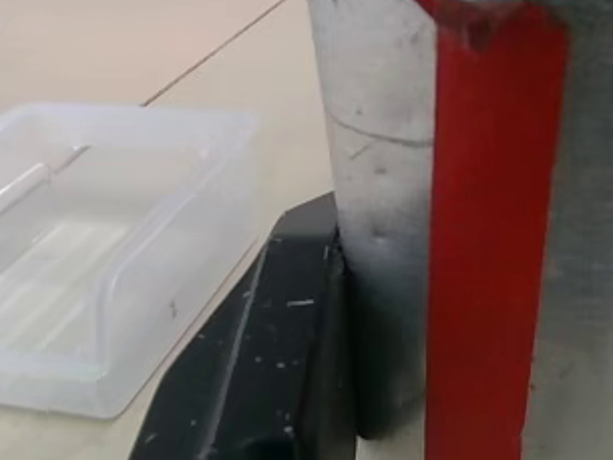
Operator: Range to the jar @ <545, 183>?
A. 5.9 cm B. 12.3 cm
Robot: A.
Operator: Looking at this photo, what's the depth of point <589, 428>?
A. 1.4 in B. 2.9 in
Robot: B.
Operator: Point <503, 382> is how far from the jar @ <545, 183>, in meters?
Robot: 0.020 m
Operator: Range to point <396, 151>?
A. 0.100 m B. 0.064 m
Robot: B.
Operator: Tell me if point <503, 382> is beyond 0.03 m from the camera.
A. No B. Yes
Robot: B.
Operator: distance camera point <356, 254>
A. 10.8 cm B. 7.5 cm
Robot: B.
